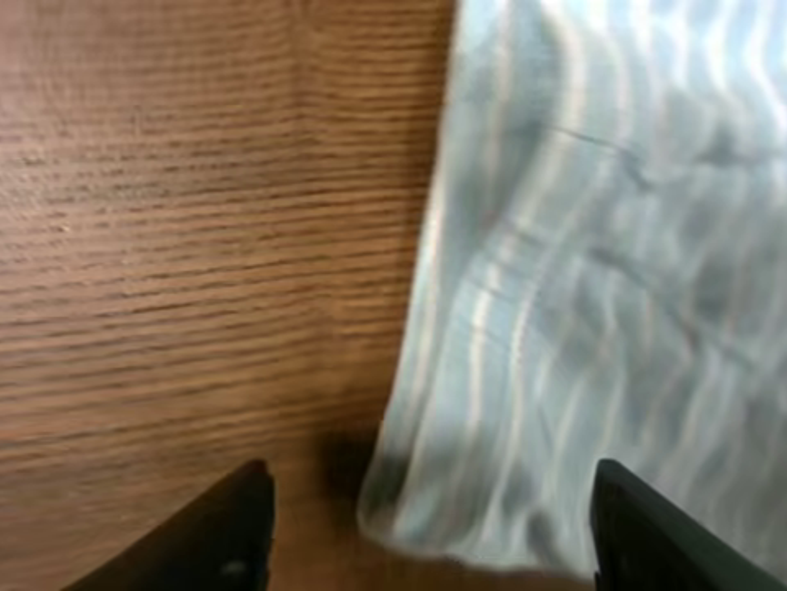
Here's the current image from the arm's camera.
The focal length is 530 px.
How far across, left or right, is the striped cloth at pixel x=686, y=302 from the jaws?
Right 6.1 cm.
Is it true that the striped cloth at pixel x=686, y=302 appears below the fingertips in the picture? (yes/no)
No.
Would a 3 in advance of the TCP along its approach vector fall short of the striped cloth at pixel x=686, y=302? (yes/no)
No.
